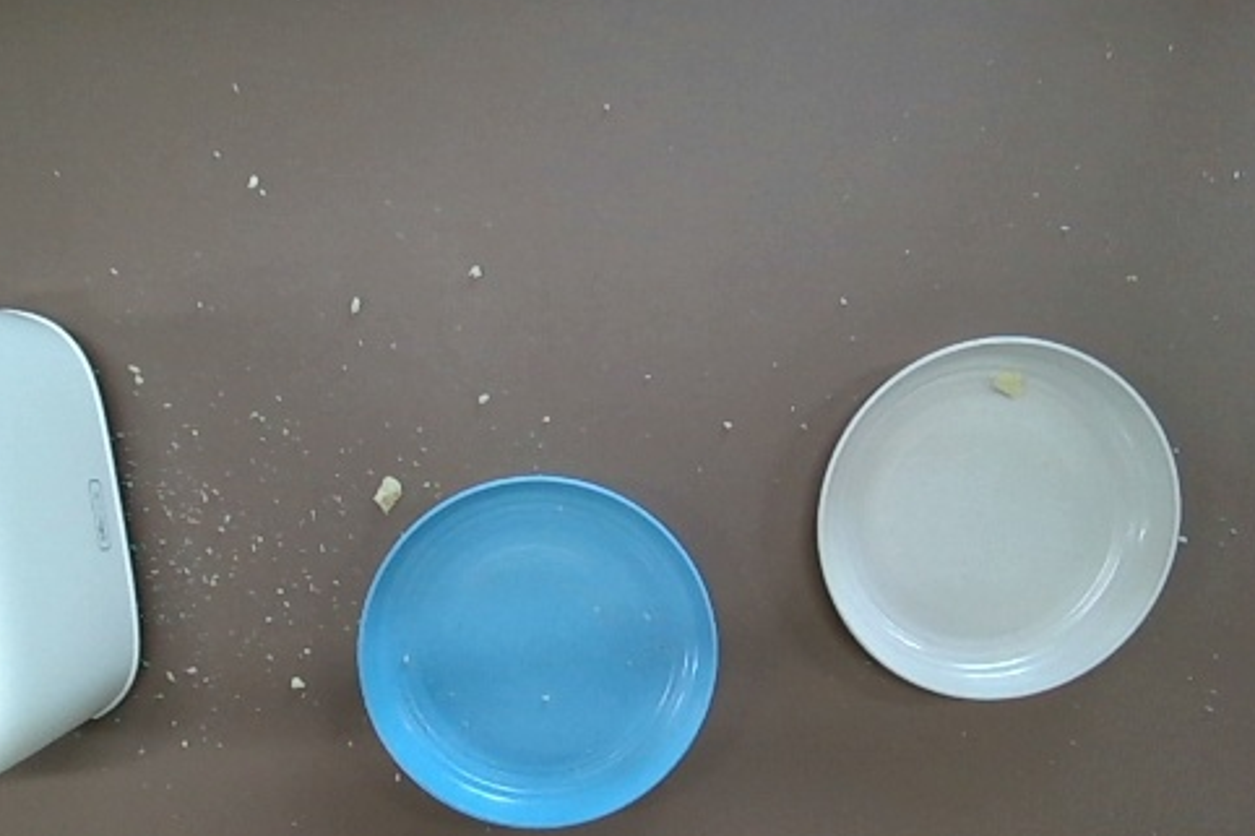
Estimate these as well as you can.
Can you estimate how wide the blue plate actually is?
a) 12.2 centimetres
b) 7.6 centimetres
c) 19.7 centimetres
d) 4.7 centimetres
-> c
